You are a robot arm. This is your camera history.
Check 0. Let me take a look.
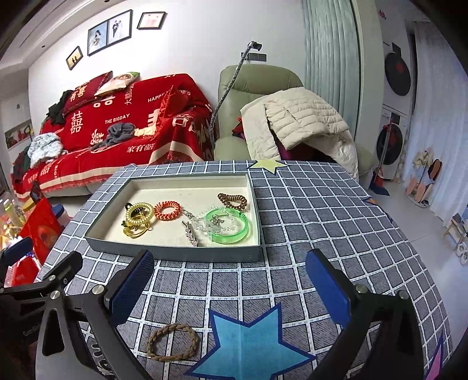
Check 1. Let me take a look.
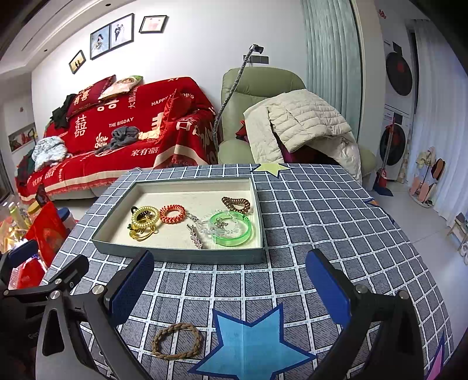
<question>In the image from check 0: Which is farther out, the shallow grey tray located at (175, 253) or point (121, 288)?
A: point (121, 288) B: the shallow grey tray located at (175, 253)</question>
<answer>B</answer>
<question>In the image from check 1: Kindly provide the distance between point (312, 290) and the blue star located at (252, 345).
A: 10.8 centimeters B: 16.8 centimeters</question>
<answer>A</answer>
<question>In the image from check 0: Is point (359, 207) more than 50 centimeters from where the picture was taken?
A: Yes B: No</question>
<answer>B</answer>
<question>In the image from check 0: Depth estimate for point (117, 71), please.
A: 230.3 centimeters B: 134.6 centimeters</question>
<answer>B</answer>
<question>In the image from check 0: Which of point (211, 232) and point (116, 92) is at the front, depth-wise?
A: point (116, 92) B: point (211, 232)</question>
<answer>B</answer>
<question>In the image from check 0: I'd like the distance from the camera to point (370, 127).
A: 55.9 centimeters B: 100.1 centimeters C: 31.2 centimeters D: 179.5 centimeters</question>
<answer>B</answer>
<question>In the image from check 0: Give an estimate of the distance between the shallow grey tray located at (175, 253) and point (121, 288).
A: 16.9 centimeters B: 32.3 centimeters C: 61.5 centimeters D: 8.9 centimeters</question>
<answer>A</answer>
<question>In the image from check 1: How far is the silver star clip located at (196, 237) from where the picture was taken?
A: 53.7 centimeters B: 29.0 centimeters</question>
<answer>B</answer>
